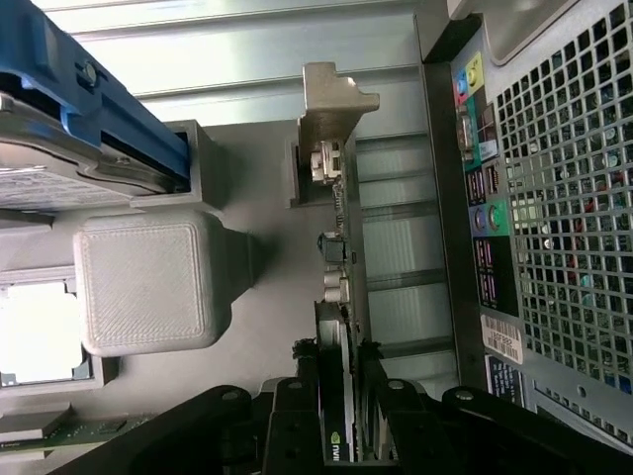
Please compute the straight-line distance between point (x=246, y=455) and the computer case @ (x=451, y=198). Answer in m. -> ~0.163 meters
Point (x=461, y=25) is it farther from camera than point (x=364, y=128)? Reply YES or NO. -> NO
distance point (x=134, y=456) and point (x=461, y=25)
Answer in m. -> ~0.200 meters
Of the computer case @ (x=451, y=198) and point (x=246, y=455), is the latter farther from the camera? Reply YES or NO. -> NO
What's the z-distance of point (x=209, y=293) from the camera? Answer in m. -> ~0.079 meters
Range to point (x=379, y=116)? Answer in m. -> ~0.225 meters
